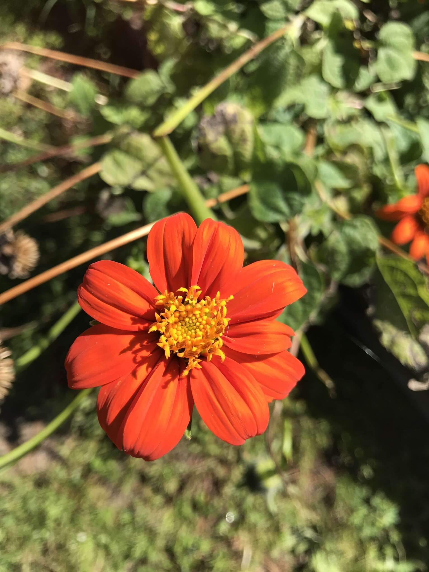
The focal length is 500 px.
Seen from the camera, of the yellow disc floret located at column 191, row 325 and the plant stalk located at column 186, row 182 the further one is the plant stalk.
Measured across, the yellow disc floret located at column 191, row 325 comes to 22 millimetres.
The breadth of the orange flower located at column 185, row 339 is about 63 millimetres.
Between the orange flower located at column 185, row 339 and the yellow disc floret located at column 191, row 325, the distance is 5 millimetres.
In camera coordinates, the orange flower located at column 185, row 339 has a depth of 137 millimetres.
